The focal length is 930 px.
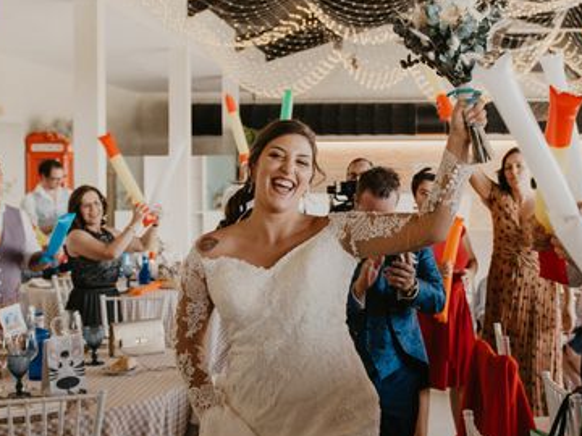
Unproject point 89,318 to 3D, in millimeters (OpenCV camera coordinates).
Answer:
(-1155, 579, 5271)

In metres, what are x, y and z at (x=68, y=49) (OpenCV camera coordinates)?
(-2.57, -1.95, 10.80)

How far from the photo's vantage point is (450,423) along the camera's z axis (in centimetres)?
625

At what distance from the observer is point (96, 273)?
17.3 feet

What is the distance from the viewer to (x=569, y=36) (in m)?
11.2

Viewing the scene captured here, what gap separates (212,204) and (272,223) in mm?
11116

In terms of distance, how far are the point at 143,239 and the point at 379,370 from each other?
3.27 m

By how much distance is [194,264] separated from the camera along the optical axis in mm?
2532

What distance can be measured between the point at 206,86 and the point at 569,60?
20.7 ft

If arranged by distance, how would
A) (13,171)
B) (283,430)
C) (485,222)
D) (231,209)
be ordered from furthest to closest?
(485,222)
(13,171)
(231,209)
(283,430)

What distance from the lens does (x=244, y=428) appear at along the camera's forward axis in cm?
239

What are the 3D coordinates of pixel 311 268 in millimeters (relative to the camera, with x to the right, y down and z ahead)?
(53, 136, 2462)

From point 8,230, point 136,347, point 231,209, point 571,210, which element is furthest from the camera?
point 8,230

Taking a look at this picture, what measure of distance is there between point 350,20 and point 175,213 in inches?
150

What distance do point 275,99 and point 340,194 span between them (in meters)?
11.2

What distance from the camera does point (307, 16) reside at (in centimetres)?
1205

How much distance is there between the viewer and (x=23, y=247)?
199 inches

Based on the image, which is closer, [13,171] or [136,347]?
[136,347]

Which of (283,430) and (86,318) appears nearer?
(283,430)

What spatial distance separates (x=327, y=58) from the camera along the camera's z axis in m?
15.0

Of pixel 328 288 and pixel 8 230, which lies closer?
pixel 328 288

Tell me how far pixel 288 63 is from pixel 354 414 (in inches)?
521

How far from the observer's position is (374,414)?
2405mm
